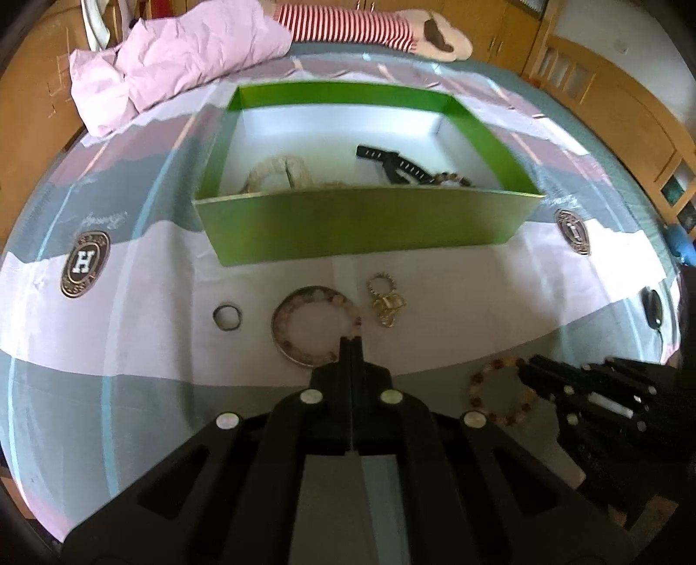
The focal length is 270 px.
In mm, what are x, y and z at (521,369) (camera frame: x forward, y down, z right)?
(160, 70, 130)

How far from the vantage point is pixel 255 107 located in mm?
259

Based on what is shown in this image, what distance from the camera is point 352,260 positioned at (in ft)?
0.695

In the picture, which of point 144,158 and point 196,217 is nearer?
point 196,217

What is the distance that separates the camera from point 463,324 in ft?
0.635

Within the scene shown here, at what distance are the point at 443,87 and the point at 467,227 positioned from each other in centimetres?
51.8

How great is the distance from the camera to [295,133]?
0.975ft

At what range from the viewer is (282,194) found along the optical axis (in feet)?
0.479

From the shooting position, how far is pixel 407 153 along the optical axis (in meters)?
0.300

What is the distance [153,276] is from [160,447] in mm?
129

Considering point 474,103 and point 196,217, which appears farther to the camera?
point 474,103

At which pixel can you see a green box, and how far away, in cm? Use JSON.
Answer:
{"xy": [360, 226], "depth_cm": 18.5}

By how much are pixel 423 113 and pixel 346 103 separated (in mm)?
107

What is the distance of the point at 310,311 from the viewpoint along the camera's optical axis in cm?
18.6

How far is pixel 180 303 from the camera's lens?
0.170m

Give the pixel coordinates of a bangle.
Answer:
(278, 330)

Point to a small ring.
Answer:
(215,316)

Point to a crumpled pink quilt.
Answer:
(173,57)

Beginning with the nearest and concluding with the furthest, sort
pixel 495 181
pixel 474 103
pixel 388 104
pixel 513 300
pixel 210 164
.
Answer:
1. pixel 210 164
2. pixel 513 300
3. pixel 495 181
4. pixel 388 104
5. pixel 474 103

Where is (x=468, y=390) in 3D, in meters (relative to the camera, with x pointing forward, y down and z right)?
(0.167, 0.083, 0.088)

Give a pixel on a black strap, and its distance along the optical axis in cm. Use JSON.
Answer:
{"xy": [391, 160], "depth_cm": 26.2}

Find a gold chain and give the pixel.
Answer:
(386, 304)

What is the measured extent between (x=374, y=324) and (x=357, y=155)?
194 mm
